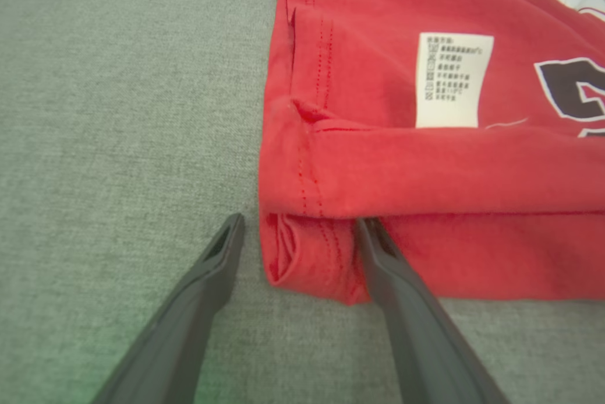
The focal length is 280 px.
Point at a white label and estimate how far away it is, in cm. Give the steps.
Location: (453, 53)
Endpoints: (450, 127), (456, 33)
Size in the image = √((456 − 450)² + (127 − 33)²) = 94 px
Physical size ≈ 3.1 cm
Depth = focal length × physical size ÷ size in the image = 280 × 3.1 ÷ 94 = 9.2 cm
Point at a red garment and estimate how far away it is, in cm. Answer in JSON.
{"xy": [520, 206], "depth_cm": 9.2}
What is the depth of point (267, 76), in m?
0.133
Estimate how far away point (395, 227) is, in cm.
10.3
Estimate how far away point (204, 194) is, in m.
0.103
